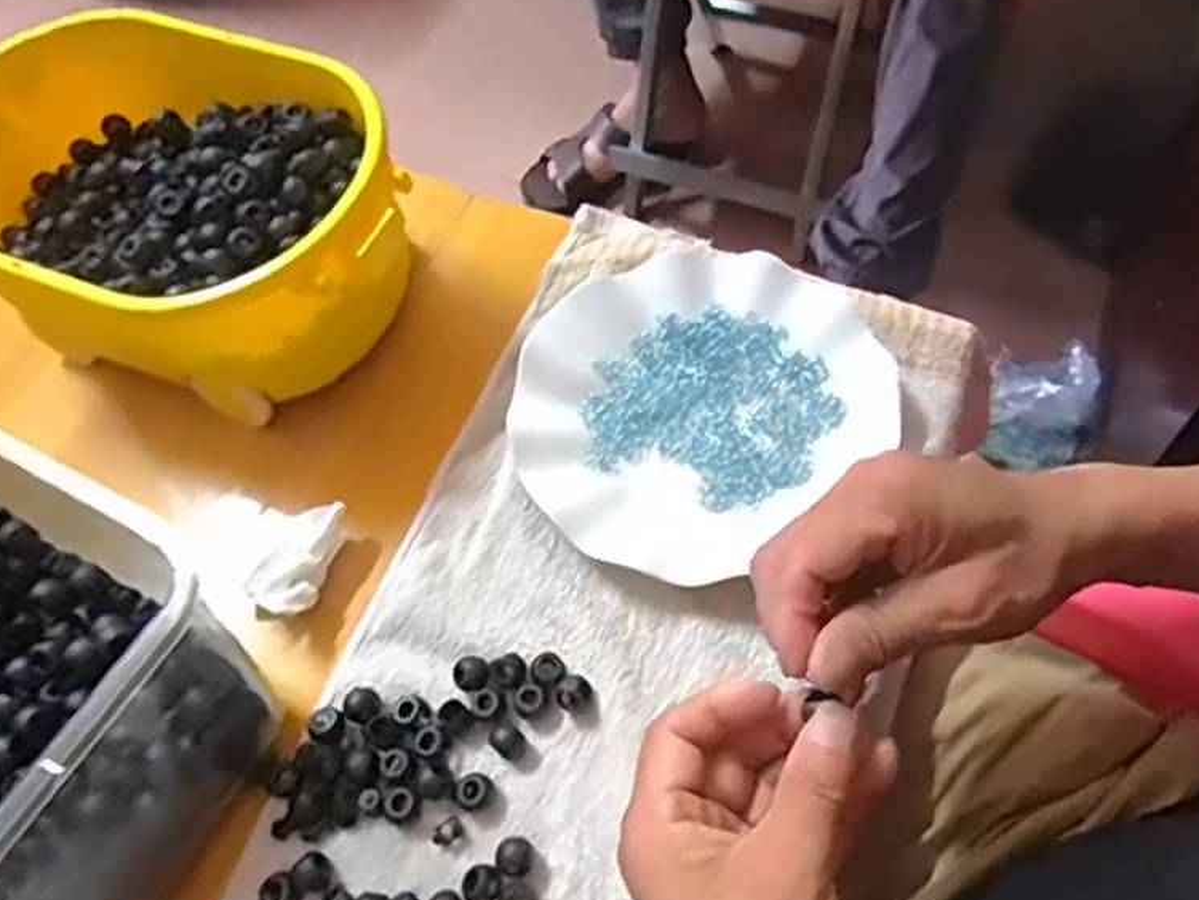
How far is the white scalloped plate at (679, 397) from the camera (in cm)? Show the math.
Edge pixels: (505, 418), (902, 416)
Real size ≈ 19.7 cm
Apparent size = sqrt((902 - 505)^2 + (418 - 416)^2) = 397 px
Focal length ≈ 940 px
Depth = focal length * real size / apparent size = 940 * 19.7 / 397 = 46.6 cm
